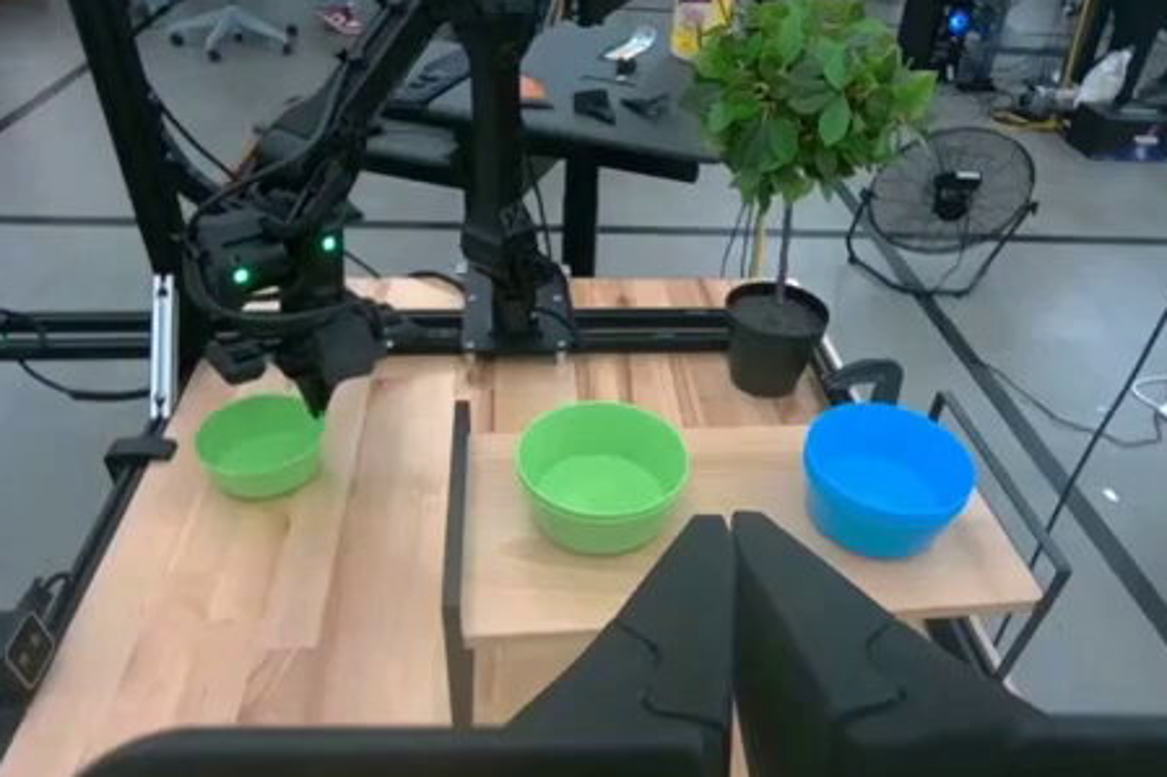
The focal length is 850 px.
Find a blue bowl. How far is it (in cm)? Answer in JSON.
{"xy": [884, 461], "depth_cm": 63.1}
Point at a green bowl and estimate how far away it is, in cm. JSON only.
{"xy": [601, 453], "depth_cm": 63.2}
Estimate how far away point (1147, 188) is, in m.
3.84
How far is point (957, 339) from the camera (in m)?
2.68
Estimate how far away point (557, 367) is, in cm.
99.0
